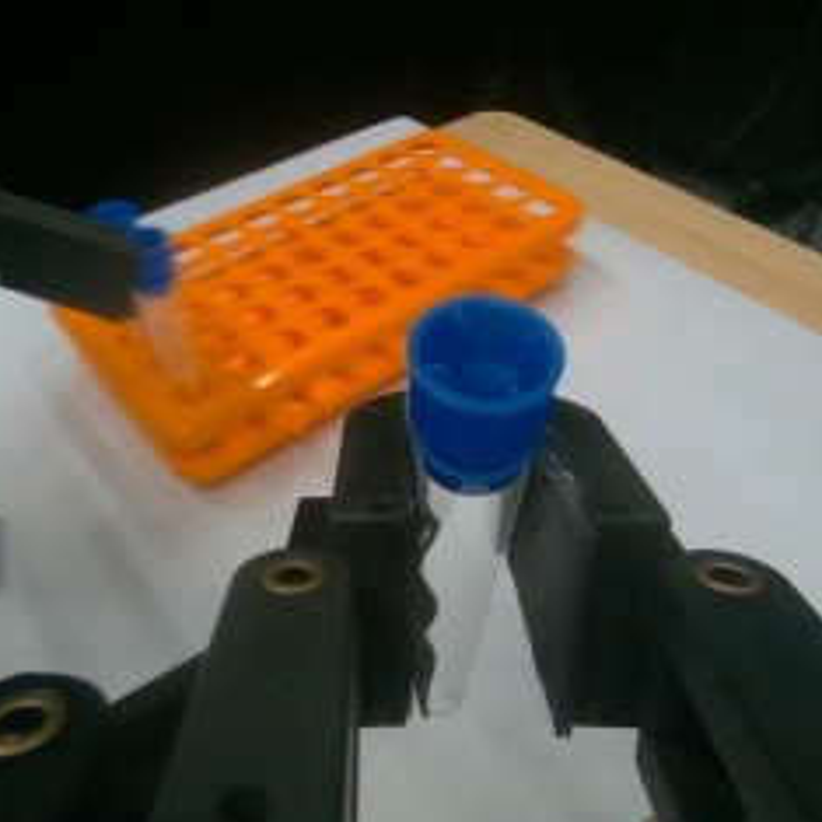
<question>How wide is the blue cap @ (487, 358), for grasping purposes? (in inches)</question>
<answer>0.6 in.</answer>
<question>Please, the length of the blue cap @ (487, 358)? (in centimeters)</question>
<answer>2.1 cm.</answer>
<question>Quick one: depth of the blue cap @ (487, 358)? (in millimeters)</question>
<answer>84 mm.</answer>
